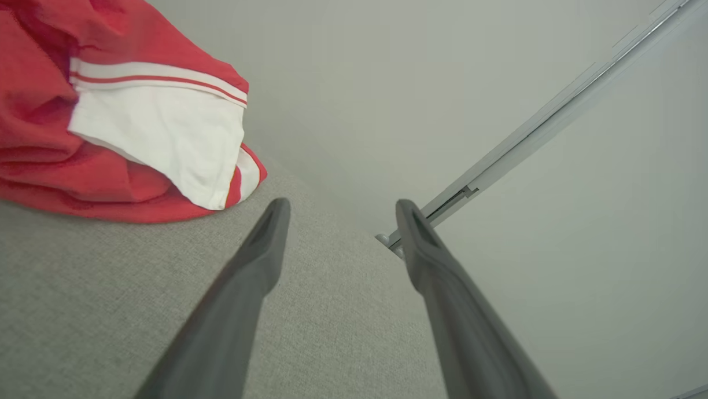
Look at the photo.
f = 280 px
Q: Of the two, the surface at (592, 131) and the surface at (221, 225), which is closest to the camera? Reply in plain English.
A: The surface at (592, 131) and the surface at (221, 225) differ in depth, and the closer of them is the surface at (221, 225).
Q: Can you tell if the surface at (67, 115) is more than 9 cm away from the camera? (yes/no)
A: Yes.
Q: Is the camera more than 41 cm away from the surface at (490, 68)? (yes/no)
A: Yes.
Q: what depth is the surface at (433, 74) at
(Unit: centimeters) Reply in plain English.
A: The distance between the lens and the surface at (433, 74) is 61.6 cm.
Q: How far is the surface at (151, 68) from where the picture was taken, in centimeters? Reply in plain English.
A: The z-distance from the camera to the surface at (151, 68) is 22.5 cm.
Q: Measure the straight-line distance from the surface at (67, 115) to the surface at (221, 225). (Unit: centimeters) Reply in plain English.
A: The Euclidean distance from the surface at (67, 115) to the surface at (221, 225) measures 14.0 cm.
